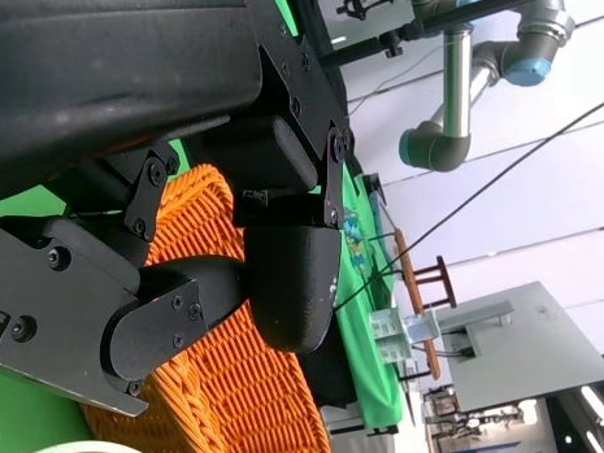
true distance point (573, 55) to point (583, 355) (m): 1.01
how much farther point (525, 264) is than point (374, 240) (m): 0.67
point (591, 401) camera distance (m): 4.75
